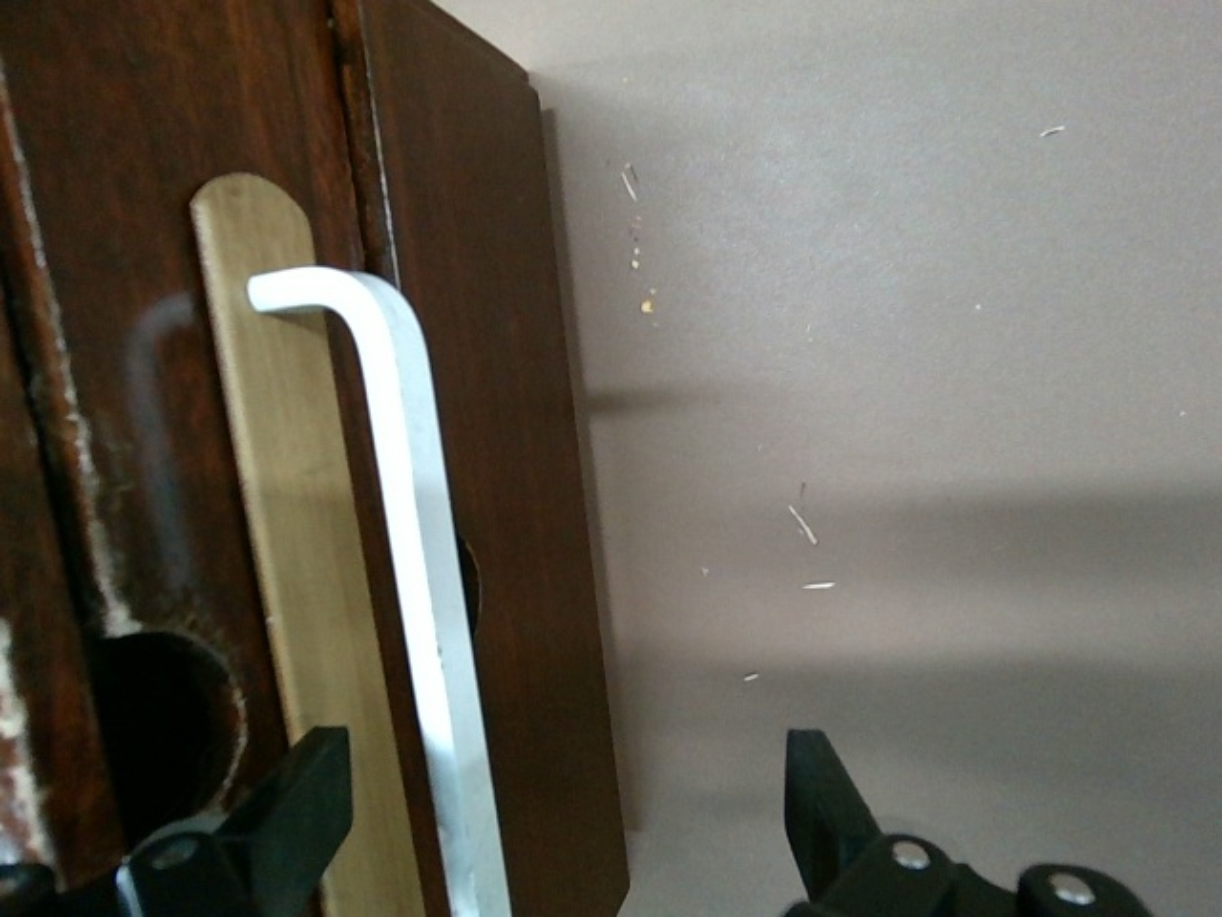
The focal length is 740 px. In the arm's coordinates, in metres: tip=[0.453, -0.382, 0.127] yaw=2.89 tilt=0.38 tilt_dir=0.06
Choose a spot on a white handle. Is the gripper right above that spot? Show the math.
White handle: pixel (384, 325)
Spot straight below the gripper: (712, 559)
Error right in the picture: about -0.029 m
Error up in the picture: about 0.093 m
Picture right, in the arm's axes = (cos(yaw), sin(yaw)) = (cos(2.89), sin(2.89)) = (-0.969, 0.249)
Picture up, in the arm's axes = (-sin(yaw), cos(yaw)) = (-0.249, -0.969)
Move = error right * picture right + error up * picture up = -0.029 * (-0.969, 0.249) + 0.093 * (-0.249, -0.969) = (0.005, -0.097) m
Goal = tip + move = (0.453, -0.382) + (0.005, -0.097) = (0.458, -0.479) m
Distance to move = sqrt(0.005^2 + (-0.097)^2) = 0.097 m
Lined up (within 0.02 m)? 0.097 >= 0.02, so no
